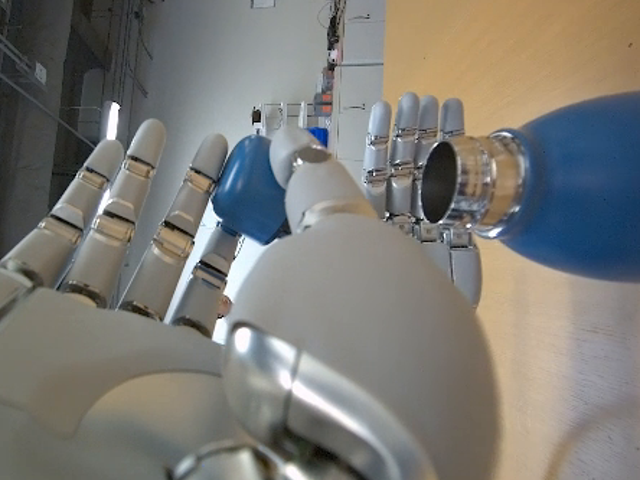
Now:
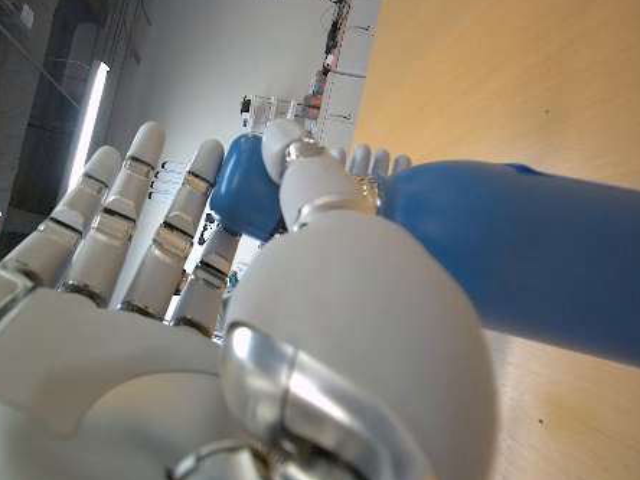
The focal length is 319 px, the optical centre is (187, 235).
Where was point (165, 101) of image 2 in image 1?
[176, 127]
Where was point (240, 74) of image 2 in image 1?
[244, 86]
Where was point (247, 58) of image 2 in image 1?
[250, 70]
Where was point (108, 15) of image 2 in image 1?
[112, 57]
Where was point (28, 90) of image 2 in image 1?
[48, 141]
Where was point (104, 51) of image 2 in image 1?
[113, 91]
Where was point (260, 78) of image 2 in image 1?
[264, 86]
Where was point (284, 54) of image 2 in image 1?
[286, 58]
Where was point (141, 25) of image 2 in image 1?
[144, 60]
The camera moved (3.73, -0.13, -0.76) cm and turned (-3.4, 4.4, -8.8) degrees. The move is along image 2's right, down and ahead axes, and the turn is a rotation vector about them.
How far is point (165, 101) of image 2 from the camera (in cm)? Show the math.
Same point in image 1: (176, 127)
Lens distortion: small, but non-square pixels can throw off triangulation
Estimated depth ≈ 370.6 cm
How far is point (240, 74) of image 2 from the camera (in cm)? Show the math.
Same point in image 1: (244, 86)
Lens distortion: small, but non-square pixels can throw off triangulation
Estimated depth ≈ 354.6 cm
